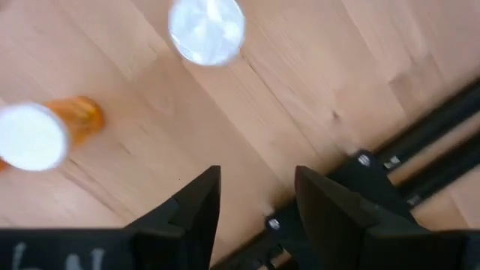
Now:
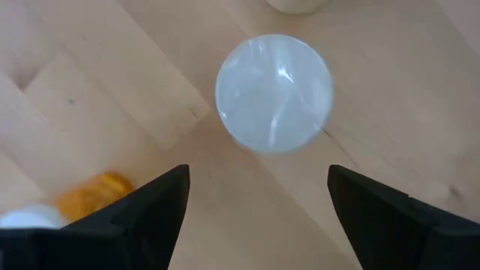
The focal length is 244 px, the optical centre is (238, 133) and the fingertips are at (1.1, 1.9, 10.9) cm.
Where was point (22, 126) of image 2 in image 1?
out of view
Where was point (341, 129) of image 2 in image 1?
[263, 66]
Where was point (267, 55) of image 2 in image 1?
[202, 0]
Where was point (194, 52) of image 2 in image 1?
out of view
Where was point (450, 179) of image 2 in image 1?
[333, 107]
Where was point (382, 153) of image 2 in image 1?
[290, 86]
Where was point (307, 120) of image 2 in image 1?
[228, 44]
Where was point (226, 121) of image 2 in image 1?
[177, 43]
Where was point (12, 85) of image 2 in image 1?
out of view
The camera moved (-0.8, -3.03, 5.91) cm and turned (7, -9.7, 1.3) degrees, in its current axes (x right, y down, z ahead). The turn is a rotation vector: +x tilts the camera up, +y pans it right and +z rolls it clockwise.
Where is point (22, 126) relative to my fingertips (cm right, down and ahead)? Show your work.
In image 1: out of view, so can't triangulate
Estimated depth ~ 17.4 cm
Right of the camera ~ -15.6 cm
Down from the camera ~ -0.5 cm
From the fingertips = (right, down, depth) - fingertips = (-15.6, -0.5, 17.4) - (1.1, 1.9, 10.9) = (-16.7, -2.4, 6.5) cm
Between the fingers? no
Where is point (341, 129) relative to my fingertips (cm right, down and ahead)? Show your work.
In image 1: (263, 66)
Lens distortion: small
With the camera's turn undone = (263, 66) rotated by (-7, 9.7, -1.3) degrees = (303, 95)
Parallax in x = 303 - 341 = -38 px
Pixels from centre = 303 - 238 = 65 px
Depth = (focal length * move right - pixels from centre * move ahead) / parallax = (244 * (-0.8) - 65 * 5.91) / (-38) = (-195.2 - 384.15) / (-38) = -579.35 / (-38) = 15.2 cm
Right of the camera = (x - centre x) * depth / focal length = (341 - 238) * 15.2 / 244 = 6.4 cm
Down from the camera = (y - centre y) * depth / focal length = (129 - 133) * 15.2 / 244 = -0.2 cm
From the fingertips = (right, down, depth) - fingertips = (6.4, -0.2, 15.2) - (1.1, 1.9, 10.9) = (5.3, -2.1, 4.3) cm
Between the fingers? no
